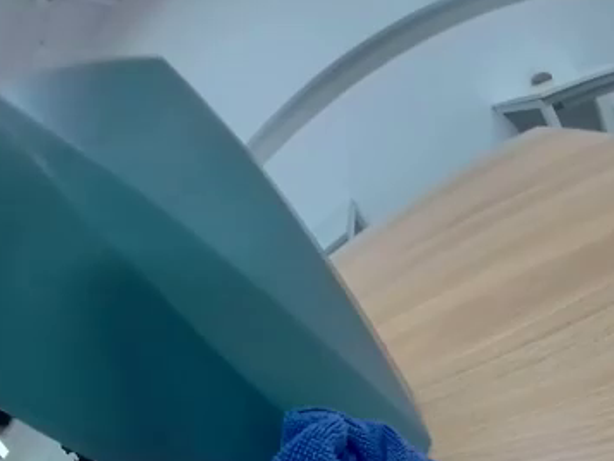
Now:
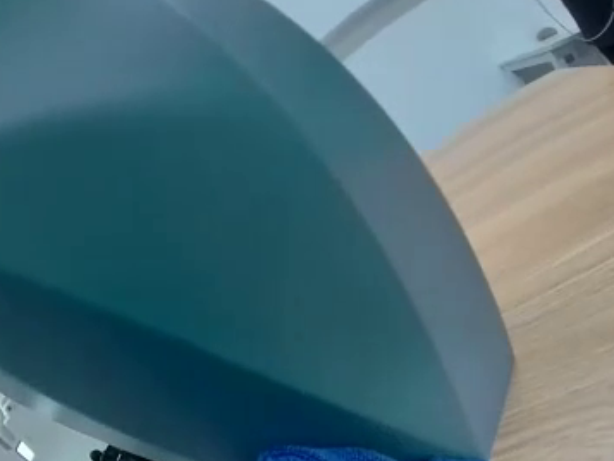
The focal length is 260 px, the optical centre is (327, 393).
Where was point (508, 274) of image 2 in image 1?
[439, 353]
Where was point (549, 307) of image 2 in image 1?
[459, 386]
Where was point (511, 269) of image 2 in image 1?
[442, 349]
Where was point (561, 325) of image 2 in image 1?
[464, 402]
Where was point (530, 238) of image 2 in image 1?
[462, 322]
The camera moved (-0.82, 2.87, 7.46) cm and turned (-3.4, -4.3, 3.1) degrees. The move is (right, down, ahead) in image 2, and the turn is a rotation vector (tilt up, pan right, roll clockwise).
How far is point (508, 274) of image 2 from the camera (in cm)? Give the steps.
Same point in image 1: (439, 353)
Lens distortion: too large to triangulate
Depth by eye ≈ 16.6 cm
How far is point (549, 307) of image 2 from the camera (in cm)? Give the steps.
Same point in image 1: (459, 386)
Lens distortion: too large to triangulate
Depth by eye ≈ 13.1 cm
